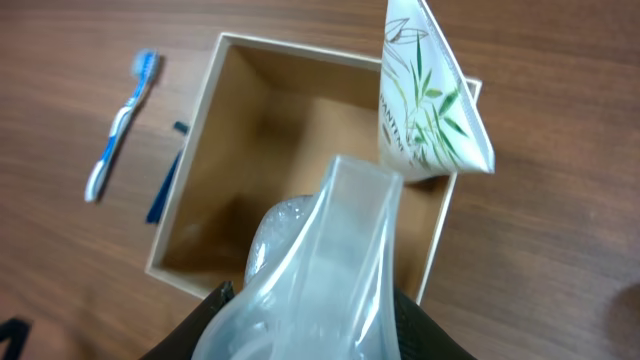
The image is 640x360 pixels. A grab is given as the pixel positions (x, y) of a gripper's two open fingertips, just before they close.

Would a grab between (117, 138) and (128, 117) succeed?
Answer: No

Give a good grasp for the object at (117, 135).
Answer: [[98, 139], [133, 152]]

